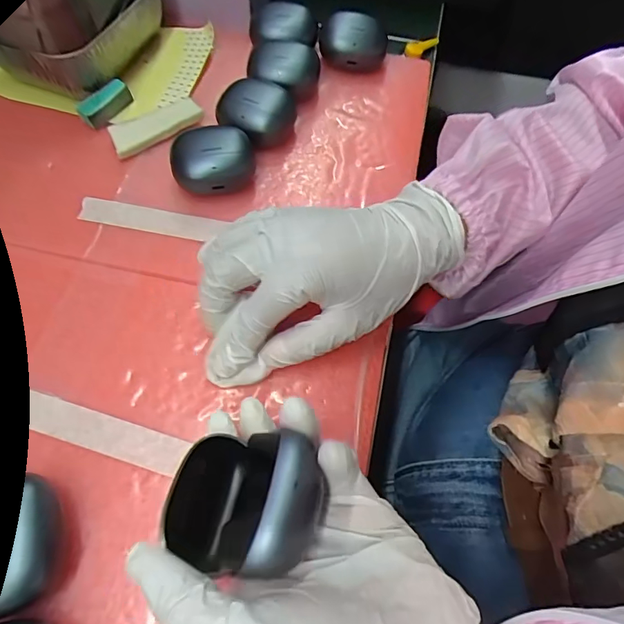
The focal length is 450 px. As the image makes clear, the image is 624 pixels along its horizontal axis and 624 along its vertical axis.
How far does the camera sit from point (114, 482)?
9.24 inches

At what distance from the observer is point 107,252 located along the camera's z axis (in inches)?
11.66

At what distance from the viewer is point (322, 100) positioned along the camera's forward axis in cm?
36.9

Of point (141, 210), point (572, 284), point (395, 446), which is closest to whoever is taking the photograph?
point (572, 284)

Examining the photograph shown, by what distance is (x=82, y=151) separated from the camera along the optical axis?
33.2 centimetres

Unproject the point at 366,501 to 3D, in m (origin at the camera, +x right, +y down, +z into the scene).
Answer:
(0.023, 0.080, 0.190)

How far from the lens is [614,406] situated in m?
0.173

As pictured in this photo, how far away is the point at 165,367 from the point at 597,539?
0.716ft

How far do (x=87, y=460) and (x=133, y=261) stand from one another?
125 mm

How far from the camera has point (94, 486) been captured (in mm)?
234

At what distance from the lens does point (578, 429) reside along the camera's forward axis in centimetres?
18.0

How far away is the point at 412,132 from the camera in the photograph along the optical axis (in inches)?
14.41

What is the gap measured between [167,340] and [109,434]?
60 mm

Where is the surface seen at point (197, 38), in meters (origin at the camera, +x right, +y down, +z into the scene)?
(-0.097, -0.231, 0.381)

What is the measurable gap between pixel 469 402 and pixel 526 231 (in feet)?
0.435

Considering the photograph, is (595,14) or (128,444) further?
(595,14)

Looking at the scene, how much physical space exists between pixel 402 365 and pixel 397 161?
0.178 m

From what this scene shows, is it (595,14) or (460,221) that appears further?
(595,14)

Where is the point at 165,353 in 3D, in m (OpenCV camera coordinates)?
(-0.087, 0.025, 0.267)

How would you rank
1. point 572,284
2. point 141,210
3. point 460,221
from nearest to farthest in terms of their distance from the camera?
point 572,284
point 460,221
point 141,210

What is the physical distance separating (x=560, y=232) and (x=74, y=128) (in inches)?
13.74

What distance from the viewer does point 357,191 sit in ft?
1.084

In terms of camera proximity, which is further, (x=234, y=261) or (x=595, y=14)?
(x=595, y=14)
